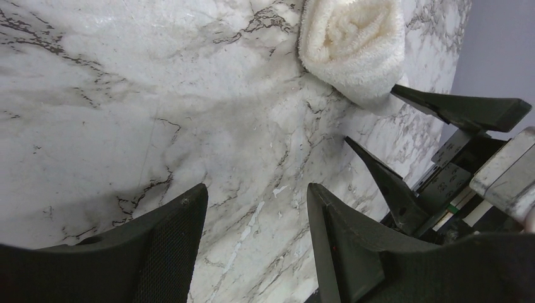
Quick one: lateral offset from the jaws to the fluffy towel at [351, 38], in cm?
Right: 7.1 centimetres

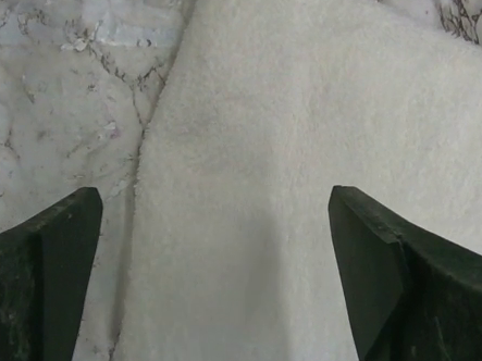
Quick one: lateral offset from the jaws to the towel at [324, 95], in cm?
Right: 4.4 centimetres

